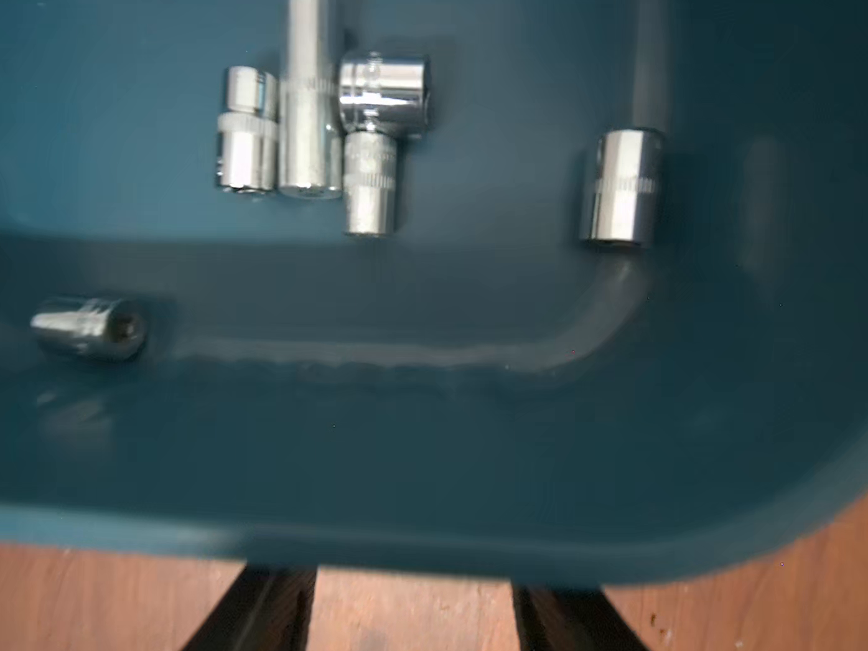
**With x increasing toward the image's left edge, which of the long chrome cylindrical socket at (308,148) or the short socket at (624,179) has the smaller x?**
The short socket

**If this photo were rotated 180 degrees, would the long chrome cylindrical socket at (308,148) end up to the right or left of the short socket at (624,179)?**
Right

